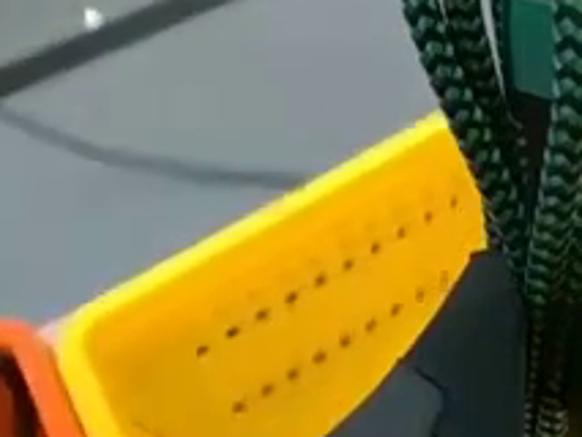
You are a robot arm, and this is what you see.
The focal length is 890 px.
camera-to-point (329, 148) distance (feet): 4
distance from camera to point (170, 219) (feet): 4
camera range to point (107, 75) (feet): 5
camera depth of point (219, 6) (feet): 5
